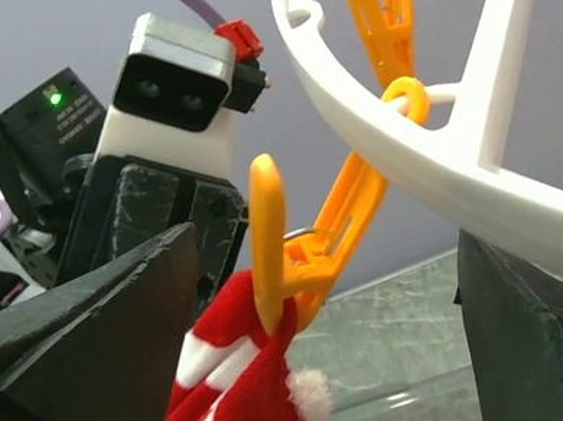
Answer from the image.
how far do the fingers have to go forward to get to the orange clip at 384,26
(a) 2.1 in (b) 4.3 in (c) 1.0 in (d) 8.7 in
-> b
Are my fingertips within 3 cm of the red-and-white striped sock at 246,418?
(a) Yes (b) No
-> b
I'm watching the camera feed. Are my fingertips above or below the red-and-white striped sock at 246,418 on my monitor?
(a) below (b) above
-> b
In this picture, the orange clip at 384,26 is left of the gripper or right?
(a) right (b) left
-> a
